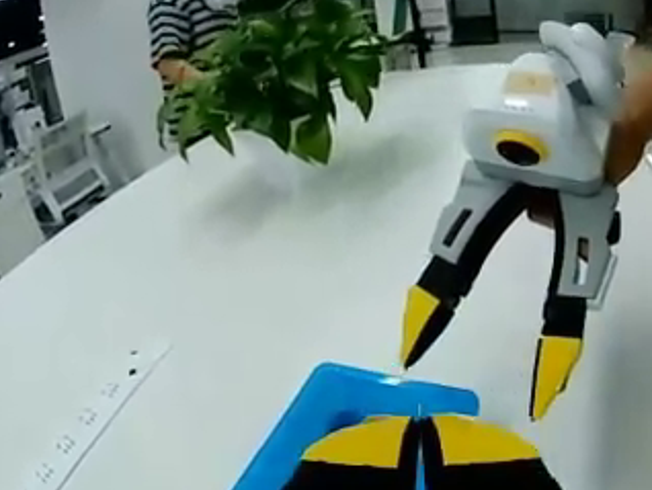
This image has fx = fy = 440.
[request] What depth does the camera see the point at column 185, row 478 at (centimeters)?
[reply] Its depth is about 30.6 cm.
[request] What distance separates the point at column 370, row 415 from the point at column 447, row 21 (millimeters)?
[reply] 6118 mm or so.
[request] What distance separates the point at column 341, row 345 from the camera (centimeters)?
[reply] Roughly 40.9 cm from the viewpoint.
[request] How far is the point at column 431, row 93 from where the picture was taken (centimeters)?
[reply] That's 127.8 cm.
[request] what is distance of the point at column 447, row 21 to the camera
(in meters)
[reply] 5.267 m, roughly.
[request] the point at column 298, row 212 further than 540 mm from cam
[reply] yep
